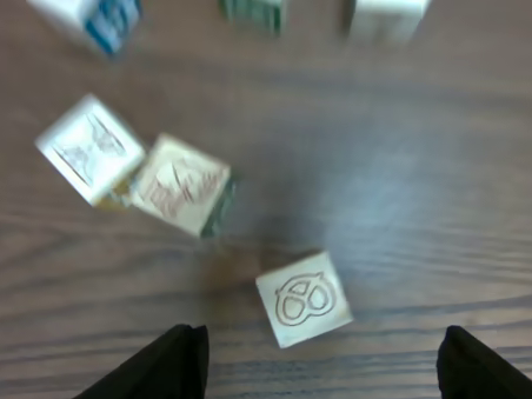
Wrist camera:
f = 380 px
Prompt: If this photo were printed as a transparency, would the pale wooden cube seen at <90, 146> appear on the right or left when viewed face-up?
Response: left

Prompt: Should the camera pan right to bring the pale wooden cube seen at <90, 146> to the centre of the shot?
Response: no

